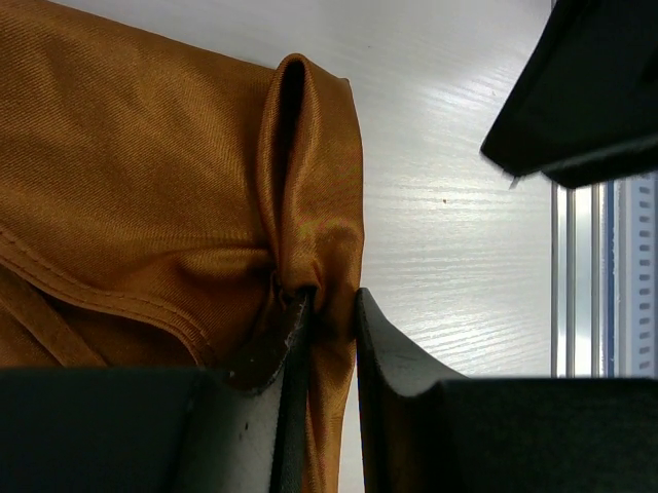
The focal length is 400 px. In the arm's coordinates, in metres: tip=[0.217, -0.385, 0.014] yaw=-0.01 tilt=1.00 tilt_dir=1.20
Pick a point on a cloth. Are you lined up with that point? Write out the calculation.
Cloth: pixel (181, 182)
Spot straight below the gripper: (330, 298)
Offset right in the picture ~ -0.052 m
Offset up in the picture ~ 0.039 m
Picture right, in the arm's axes = (cos(yaw), sin(yaw)) = (cos(-0.01), sin(-0.01)) = (1.000, -0.010)
Picture up, in the arm's axes = (-sin(yaw), cos(yaw)) = (0.010, 1.000)
Move = offset right * picture right + offset up * picture up = -0.052 * (1.000, -0.010) + 0.039 * (0.010, 1.000) = (-0.052, 0.040) m
Goal = tip + move = (0.217, -0.385) + (-0.052, 0.040) = (0.165, -0.345) m
Length of the move = sqrt((-0.052)**2 + 0.040**2) = 0.066 m
Lined up (within 0.02 m)? 0.066 >= 0.02, so no
